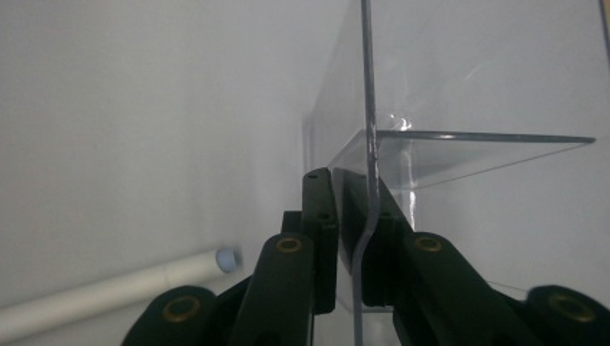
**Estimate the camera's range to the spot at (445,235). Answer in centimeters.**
18 centimeters.

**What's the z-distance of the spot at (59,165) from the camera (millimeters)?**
140 millimeters from the camera.

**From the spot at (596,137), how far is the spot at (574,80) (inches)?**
approx 2 inches

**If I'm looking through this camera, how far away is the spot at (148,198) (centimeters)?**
It's roughly 15 centimeters from the lens.

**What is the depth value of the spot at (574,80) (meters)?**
About 0.23 meters from the camera.

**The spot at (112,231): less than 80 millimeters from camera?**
No.

